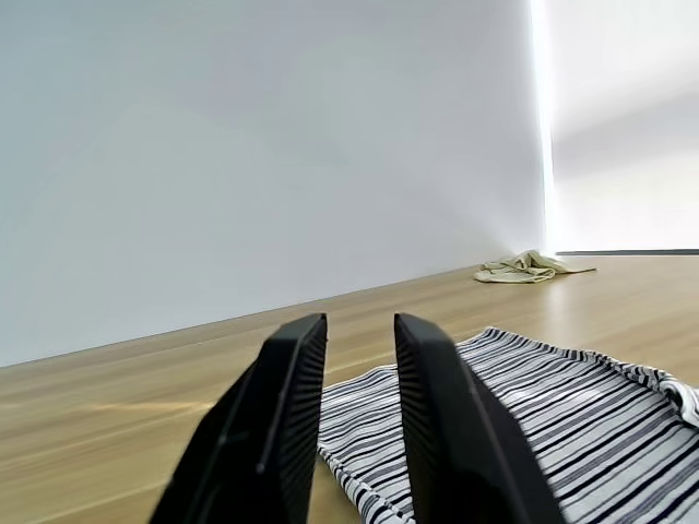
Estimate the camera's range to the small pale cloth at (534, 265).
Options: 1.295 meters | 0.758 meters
0.758 meters

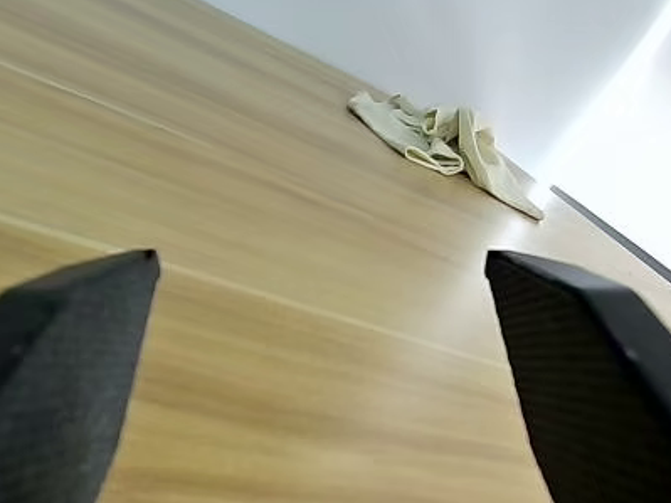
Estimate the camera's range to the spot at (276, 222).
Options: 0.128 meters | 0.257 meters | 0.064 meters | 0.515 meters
0.257 meters

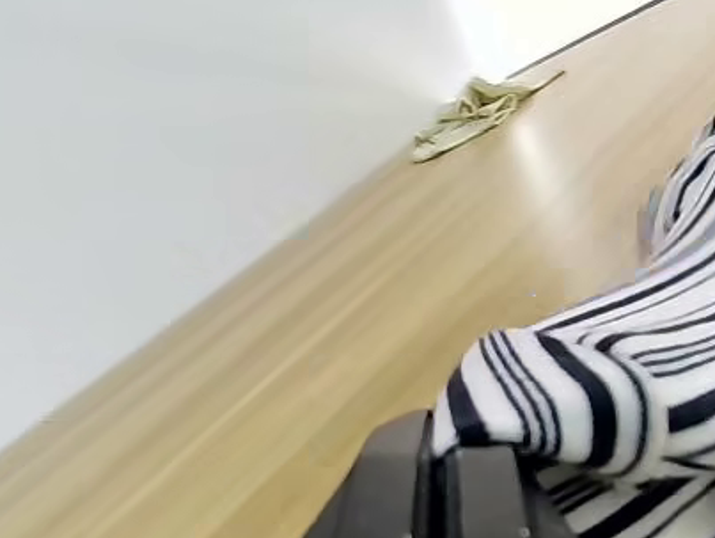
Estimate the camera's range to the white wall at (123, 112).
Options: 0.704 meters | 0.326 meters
0.704 meters

